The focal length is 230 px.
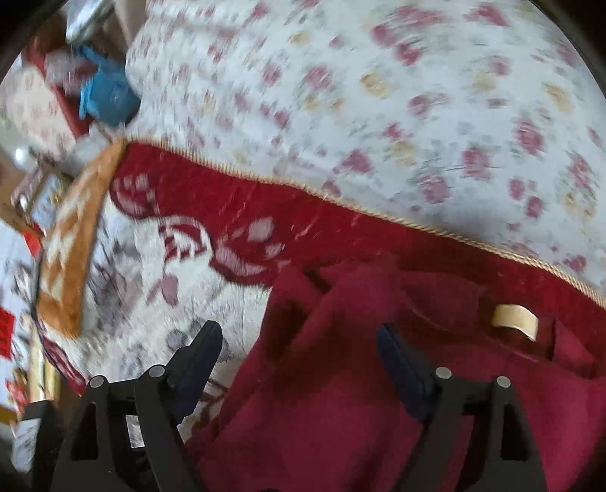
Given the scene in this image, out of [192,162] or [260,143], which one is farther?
[192,162]

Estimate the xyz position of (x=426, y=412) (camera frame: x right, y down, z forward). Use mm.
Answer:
(42, 50, 56)

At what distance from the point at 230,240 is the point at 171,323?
4.40 inches

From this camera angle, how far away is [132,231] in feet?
0.97

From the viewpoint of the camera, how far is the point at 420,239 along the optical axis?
206 mm

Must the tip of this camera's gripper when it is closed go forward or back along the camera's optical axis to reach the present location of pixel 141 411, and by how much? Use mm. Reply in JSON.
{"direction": "back", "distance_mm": 82}

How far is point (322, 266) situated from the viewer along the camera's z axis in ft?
0.70

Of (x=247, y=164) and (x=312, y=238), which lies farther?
(x=247, y=164)

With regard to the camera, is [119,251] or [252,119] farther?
[119,251]

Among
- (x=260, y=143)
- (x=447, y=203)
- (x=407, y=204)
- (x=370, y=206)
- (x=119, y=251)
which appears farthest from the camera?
(x=119, y=251)

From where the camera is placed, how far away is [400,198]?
0.21 metres

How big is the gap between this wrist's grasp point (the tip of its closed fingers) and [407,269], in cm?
12.0

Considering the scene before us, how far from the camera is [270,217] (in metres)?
0.26

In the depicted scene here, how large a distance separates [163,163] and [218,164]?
10.0 centimetres

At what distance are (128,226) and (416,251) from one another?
393 mm

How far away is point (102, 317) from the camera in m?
0.27

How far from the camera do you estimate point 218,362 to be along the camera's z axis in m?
0.18

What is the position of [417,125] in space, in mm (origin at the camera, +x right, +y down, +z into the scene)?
(99, -113, 152)

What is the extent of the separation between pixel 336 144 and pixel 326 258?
0.12m

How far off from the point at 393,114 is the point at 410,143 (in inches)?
1.17

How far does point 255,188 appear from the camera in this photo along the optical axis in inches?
11.57

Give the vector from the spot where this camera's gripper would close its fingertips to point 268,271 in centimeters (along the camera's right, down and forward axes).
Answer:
(-3.1, -2.6, 9.3)

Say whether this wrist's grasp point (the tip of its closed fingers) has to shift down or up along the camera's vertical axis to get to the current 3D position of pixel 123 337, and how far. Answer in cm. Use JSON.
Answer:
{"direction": "down", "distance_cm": 7.0}

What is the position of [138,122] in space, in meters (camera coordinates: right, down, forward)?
(-0.435, -0.375, 0.433)

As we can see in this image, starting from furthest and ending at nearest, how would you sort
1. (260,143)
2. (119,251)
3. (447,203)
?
(119,251), (260,143), (447,203)

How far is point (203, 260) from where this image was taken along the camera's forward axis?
25.7 cm

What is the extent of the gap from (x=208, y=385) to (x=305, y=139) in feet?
0.85
